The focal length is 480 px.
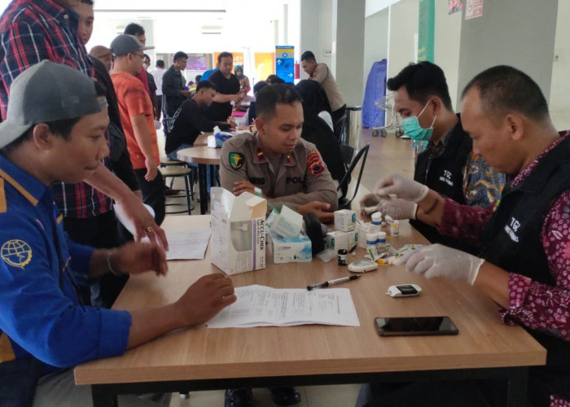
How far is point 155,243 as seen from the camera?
1.42m

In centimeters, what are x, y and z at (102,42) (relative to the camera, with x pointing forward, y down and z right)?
(1670, -554, -630)

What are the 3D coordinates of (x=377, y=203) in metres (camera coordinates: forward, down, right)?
(2.00, 0.00, 0.38)

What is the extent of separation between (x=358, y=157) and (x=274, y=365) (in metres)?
2.13

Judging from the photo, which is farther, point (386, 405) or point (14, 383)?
point (386, 405)

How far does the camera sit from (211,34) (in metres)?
18.3

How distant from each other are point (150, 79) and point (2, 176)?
23.7 ft

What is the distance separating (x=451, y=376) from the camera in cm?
100

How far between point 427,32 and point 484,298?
418 centimetres

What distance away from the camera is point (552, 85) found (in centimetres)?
296

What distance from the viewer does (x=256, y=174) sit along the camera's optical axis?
2.21 metres

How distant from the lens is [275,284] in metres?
1.35

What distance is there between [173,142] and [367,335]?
404 centimetres

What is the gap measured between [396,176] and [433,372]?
0.85 metres

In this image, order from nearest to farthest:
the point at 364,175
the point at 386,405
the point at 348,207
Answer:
the point at 386,405
the point at 348,207
the point at 364,175

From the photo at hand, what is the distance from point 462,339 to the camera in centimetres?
104

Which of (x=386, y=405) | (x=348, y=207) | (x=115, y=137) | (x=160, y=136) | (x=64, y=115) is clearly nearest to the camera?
(x=64, y=115)

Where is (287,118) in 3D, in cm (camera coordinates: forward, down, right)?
(212, -37, 1)

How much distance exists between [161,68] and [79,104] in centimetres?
1221

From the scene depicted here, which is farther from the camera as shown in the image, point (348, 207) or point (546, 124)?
point (348, 207)

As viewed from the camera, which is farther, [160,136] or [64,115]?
[160,136]

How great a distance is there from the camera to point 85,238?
5.78 ft

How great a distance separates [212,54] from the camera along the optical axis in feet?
59.7
